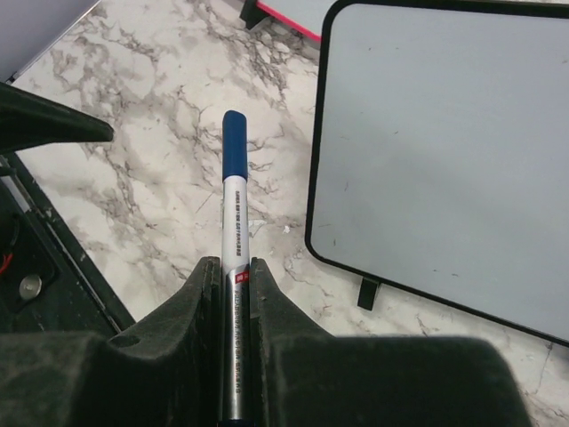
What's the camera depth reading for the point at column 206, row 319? Approx. 0.082 metres.
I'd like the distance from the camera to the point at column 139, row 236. Approx. 0.416 metres.
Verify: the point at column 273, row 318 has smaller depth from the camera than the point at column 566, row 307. Yes.
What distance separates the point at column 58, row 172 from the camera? Approx. 0.471 metres.
